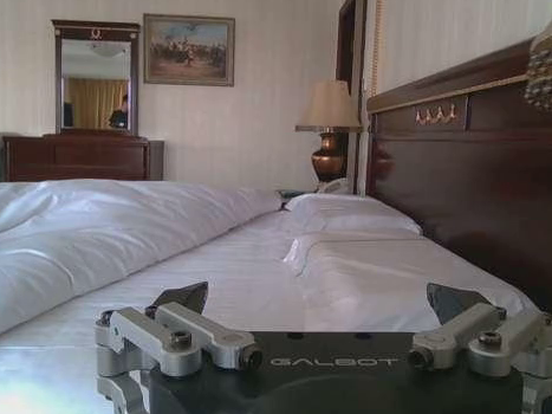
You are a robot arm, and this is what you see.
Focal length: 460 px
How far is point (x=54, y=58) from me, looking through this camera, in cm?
Roughly 403.6 cm
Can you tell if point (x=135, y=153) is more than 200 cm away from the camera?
Yes
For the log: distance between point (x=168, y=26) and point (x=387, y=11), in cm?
Roughly 230.4 cm
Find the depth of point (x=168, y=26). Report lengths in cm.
Roughly 400.6 cm
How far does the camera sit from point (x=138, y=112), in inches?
Roughly 162.2 in
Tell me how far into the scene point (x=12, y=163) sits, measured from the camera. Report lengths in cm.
Roughly 370.5 cm
